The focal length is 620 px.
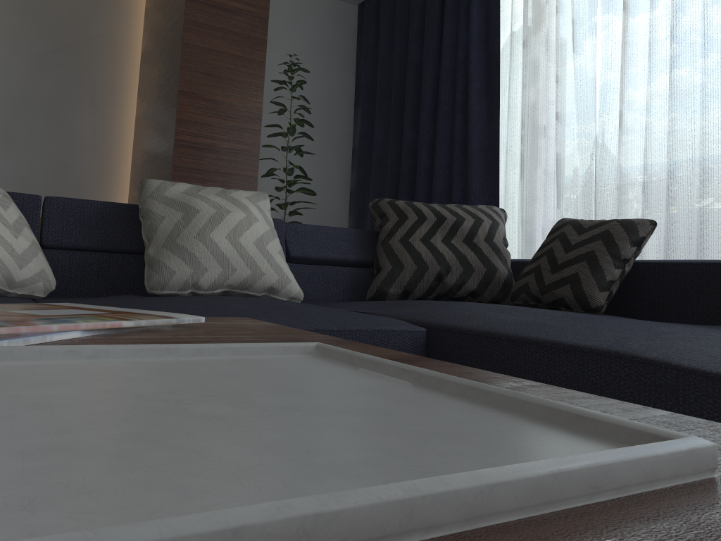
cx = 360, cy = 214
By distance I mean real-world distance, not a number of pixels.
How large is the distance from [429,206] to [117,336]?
2046 millimetres

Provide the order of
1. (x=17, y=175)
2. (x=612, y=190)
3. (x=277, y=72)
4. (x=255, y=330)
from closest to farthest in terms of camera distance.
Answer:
(x=255, y=330)
(x=612, y=190)
(x=17, y=175)
(x=277, y=72)

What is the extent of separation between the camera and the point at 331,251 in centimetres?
243

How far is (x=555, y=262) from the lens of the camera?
6.90 feet

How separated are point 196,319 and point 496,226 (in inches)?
77.5

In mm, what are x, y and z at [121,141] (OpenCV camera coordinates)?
(-1567, -479, 4078)

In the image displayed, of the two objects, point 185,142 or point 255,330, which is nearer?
point 255,330

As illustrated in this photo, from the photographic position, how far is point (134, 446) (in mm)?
203

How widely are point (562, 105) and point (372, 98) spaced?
72.2 inches

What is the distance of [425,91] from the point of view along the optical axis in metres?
4.02

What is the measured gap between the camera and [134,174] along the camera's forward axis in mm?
3855

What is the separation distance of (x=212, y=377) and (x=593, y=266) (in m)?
1.83

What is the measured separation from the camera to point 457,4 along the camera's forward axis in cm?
392

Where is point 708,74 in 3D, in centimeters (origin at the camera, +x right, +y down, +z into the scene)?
(142, -57, 254)

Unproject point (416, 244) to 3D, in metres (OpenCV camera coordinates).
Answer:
(0.22, 0.11, 2.40)

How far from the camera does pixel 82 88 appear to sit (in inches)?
156

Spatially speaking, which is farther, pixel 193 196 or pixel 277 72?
pixel 277 72

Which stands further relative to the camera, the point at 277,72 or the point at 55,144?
the point at 277,72

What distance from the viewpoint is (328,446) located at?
8.4 inches

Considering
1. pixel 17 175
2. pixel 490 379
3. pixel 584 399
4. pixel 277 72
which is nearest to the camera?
pixel 584 399

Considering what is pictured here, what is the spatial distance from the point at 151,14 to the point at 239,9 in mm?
879

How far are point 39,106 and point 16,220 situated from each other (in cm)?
246

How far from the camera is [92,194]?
3.97 m
